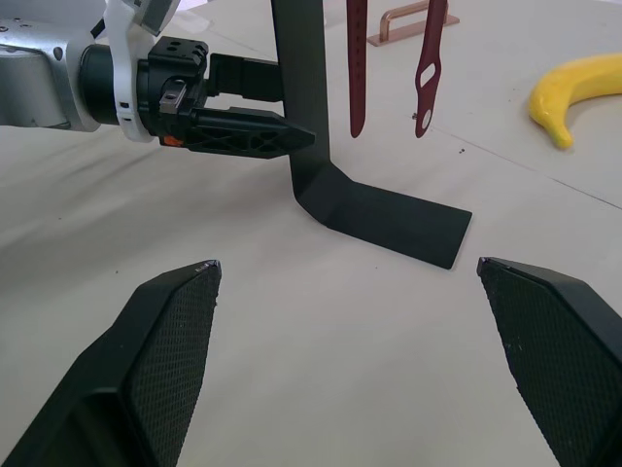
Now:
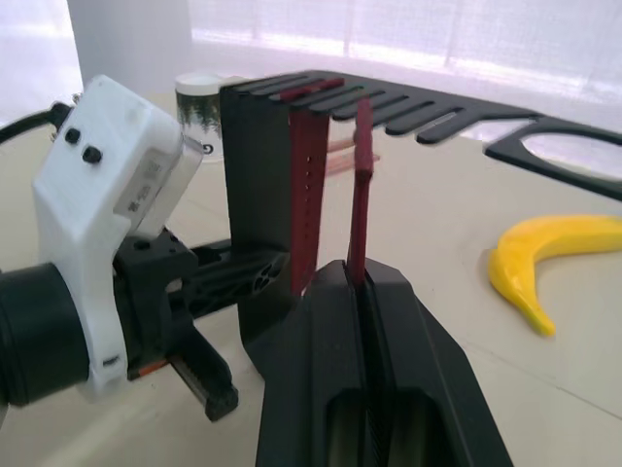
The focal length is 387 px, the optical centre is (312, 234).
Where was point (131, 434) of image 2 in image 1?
[224, 183]
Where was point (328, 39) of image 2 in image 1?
out of view
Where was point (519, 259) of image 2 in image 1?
[558, 87]
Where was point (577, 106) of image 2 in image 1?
out of view
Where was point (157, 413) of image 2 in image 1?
[241, 175]
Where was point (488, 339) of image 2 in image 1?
[505, 149]
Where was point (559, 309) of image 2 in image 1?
[590, 132]
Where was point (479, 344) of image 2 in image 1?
[495, 152]
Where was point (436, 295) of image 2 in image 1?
[470, 120]
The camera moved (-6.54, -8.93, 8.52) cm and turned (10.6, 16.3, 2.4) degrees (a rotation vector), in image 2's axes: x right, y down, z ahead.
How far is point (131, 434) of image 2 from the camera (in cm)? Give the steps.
In image 1: (224, 183)
Lens distortion: small
Without the rotation = (224, 183) rotated by (-10.6, -16.3, -2.4) degrees = (97, 260)
Disparity in y = 260 − 434 = -174 px
Pixels from centre = 260 − 234 = 26 px
Depth = (focal length × move down − pixels from centre × move ahead) ÷ disparity = (387 × (-8.93) − 26 × 8.52) ÷ (-174) = (-3455.91 − 221.52) ÷ (-174) = -3677.43 ÷ (-174) = 21.1 cm
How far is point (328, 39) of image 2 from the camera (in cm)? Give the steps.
In image 1: out of view, so can't triangulate
Depth ≈ 75.5 cm
